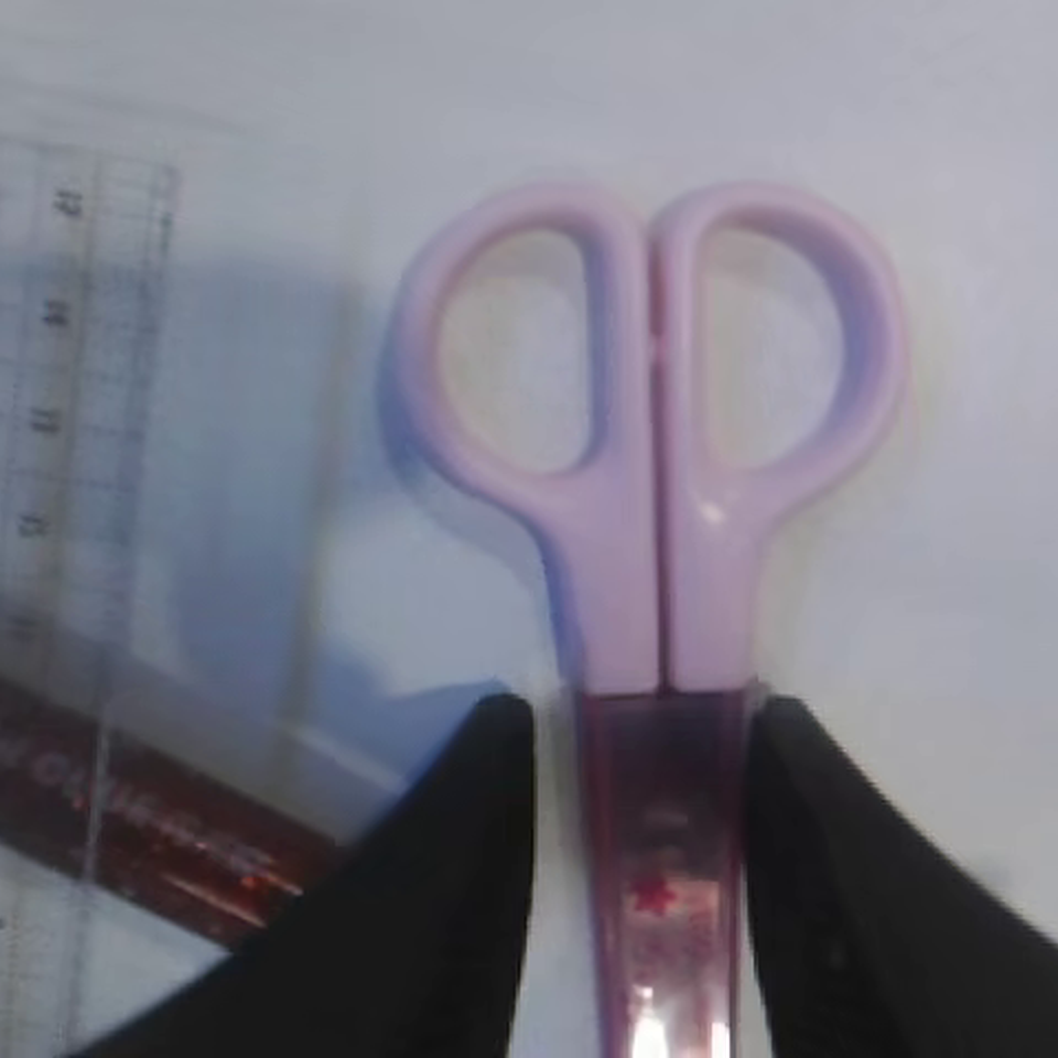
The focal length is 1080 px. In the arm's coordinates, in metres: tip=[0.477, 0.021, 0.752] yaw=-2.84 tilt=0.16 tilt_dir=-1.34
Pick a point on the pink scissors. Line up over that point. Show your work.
Pink scissors: at (651, 508)
Where the gripper would land: (638, 778)
Offset right in the image ≈ 0.000 m
Offset up in the image ≈ 0.034 m
Image right, in the arm's axes = (cos(yaw), sin(yaw)) = (cos(-2.84), sin(-2.84)) = (-0.955, -0.297)
Image up, in the arm's axes = (-sin(yaw), cos(yaw)) = (0.297, -0.955)
Move = offset right · image right + offset up · image up = 0.000 · (-0.955, -0.297) + 0.034 · (0.297, -0.955) = (0.010, -0.032) m
New position = tip + move = (0.477, 0.021) + (0.010, -0.032) = (0.487, -0.011) m
Length of the move = √(0.010² + (-0.032)²) = 0.034 m
Lined up before the move (within 0.02 m)? 0.034 ≥ 0.02, so no
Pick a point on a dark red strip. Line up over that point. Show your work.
Dark red strip: at (111, 805)
Where the gripper would land: (638, 778)
Offset right in the image ≈ -0.048 m
Offset up in the image ≈ 0.009 m, after correcting for the viewing angle (in raw pixels, the point is below the landing spot)
Image right, in the arm's axes = (cos(yaw), sin(yaw)) = (cos(-2.84), sin(-2.84)) = (-0.955, -0.297)
Image up, in the arm's axes = (-sin(yaw), cos(yaw)) = (0.297, -0.955)
Move = offset right · image right + offset up · image up = -0.048 · (-0.955, -0.297) + 0.009 · (0.297, -0.955) = (0.049, 0.006) m
New position = tip + move = (0.477, 0.021) + (0.049, 0.006) = (0.526, 0.027) m
Length of the move = √(0.049² + 0.006²) = 0.049 m
Lined up before the move (within 0.02 m)? 0.049 ≥ 0.02, so no
